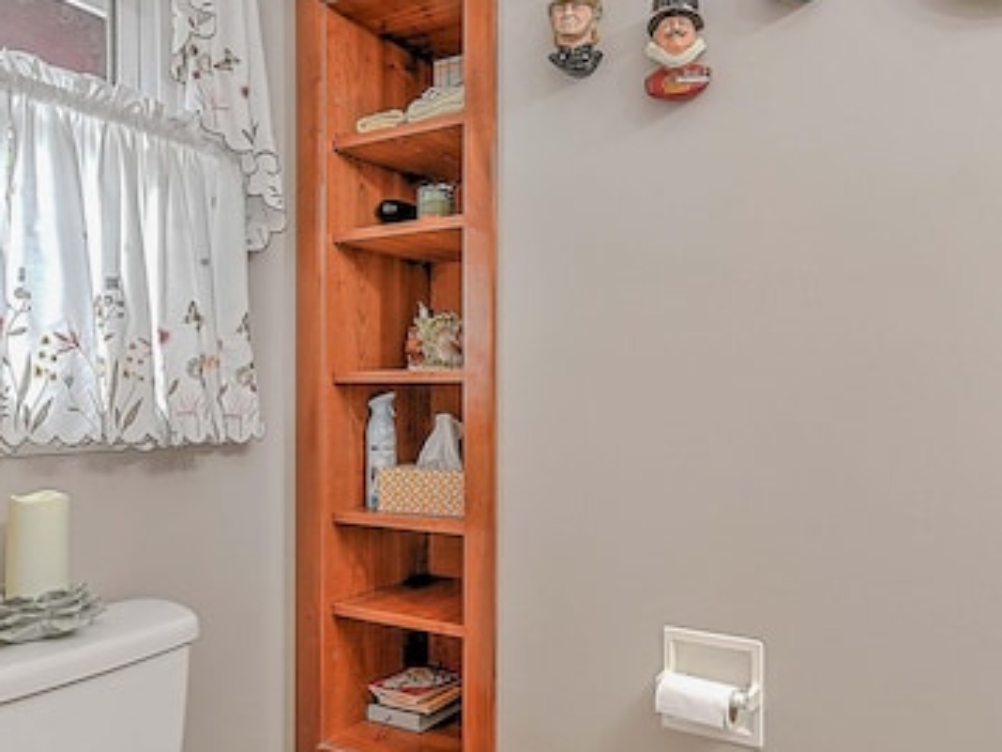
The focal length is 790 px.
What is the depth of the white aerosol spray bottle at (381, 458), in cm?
174.5
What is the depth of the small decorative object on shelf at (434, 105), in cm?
160.0
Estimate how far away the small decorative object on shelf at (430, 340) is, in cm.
171.2
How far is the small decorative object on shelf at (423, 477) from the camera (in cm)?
162.2
